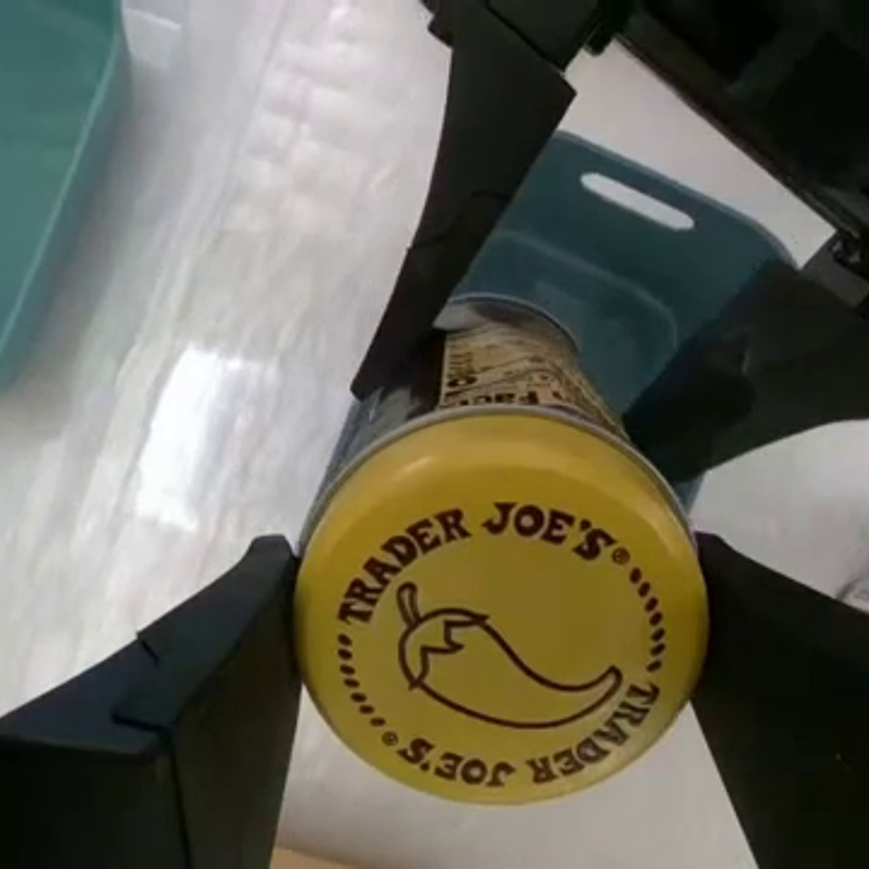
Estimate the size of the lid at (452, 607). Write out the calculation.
Actual size ~ 4.7 cm
Endpoints: (295, 607), (706, 607)
Apparent size = 706 - 295 = 411 px
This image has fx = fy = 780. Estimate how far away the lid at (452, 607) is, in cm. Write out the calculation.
Depth = focal length * actual size / apparent size = 780 * 4.7 / 411 = 8.9 cm
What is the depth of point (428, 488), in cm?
8.5
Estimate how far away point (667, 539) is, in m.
0.085
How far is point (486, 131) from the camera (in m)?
0.128
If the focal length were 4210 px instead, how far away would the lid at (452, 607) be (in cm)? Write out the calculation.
Depth = focal length * actual size / apparent size = 4210 * 4.7 / 411 = 48.1 cm
